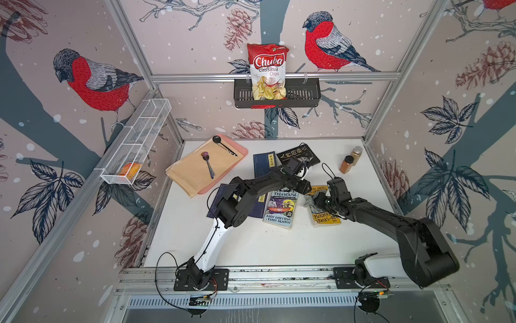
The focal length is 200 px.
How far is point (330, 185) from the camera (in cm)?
74.7
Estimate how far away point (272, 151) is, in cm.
114.5
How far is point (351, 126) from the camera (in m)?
1.24
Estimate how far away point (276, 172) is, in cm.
75.1
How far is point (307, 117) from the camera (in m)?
1.18
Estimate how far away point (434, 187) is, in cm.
79.2
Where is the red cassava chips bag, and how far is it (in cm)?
(269, 72), 83.1 cm
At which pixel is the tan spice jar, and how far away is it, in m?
(356, 152), 1.030 m
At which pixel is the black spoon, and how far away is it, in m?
(217, 139), 1.214 m
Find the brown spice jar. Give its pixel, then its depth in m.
(346, 165), 1.017 m
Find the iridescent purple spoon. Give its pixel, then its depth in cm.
(205, 155), 113.6 cm
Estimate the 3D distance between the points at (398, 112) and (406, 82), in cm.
14.2
